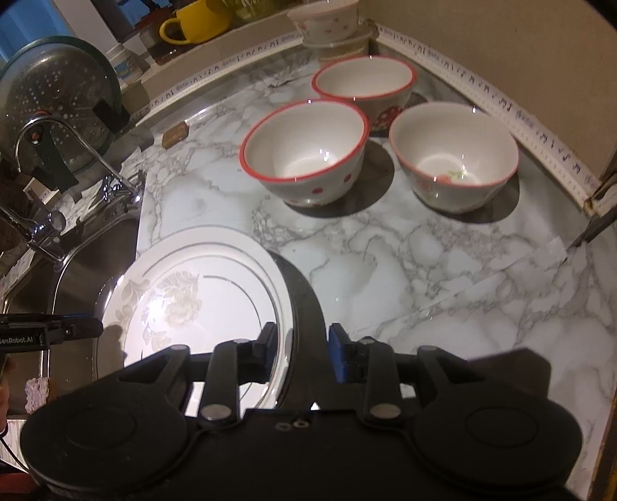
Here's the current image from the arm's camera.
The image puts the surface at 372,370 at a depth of 8 centimetres.
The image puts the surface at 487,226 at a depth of 22 centimetres.
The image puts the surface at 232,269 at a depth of 20 centimetres.
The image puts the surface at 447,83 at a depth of 25 centimetres.
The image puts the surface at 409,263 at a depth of 22 centimetres.
